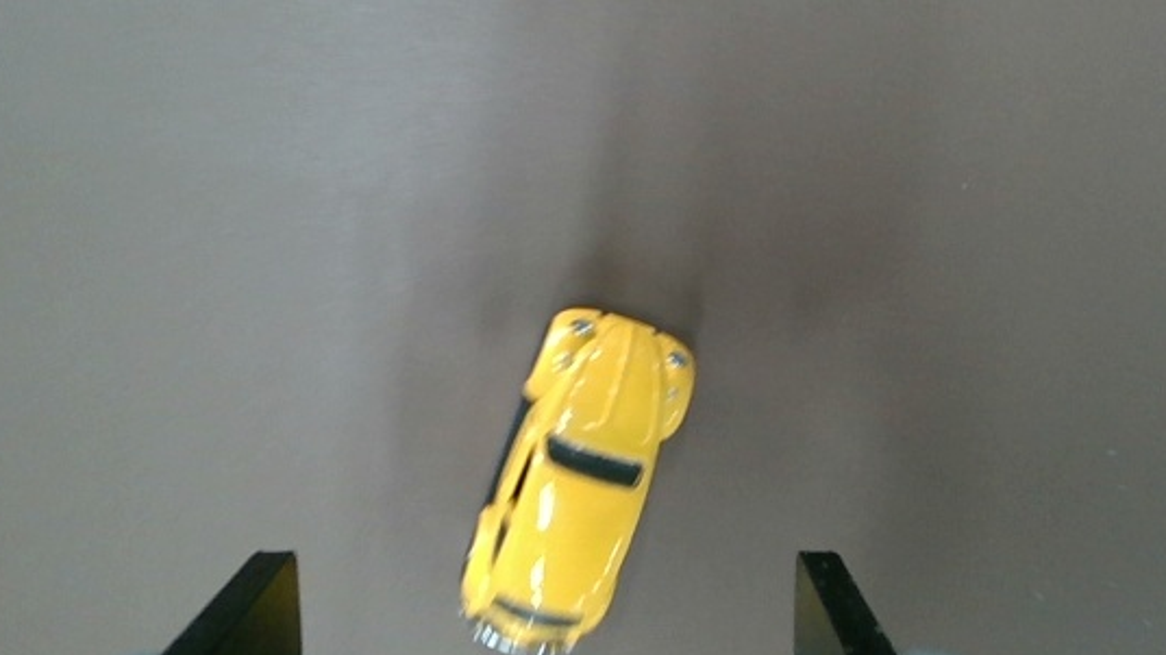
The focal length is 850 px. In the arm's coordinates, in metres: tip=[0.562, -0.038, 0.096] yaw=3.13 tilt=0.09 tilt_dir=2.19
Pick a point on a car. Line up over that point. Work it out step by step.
Car: at (575, 477)
Where the gripper would land: (551, 425)
Error right in the picture ≈ 0.006 m
Error up in the picture ≈ -0.014 m
Picture right, in the arm's axes = (cos(yaw), sin(yaw)) = (cos(3.13), sin(3.13)) = (-1.000, 0.012)
Picture up, in the arm's axes = (-sin(yaw), cos(yaw)) = (-0.012, -1.000)
Move = error right × picture right + error up × picture up = 0.006 × (-1.000, 0.012) + (-0.014) × (-0.012, -1.000) = (-0.006, 0.014) m
New position = tip + move = (0.562, -0.038) + (-0.006, 0.014) = (0.556, -0.024) m
Distance to move = √((-0.006)² + 0.014²) = 0.015 m
Lined up already (within 0.02 m)? 0.015 < 0.02, so yes
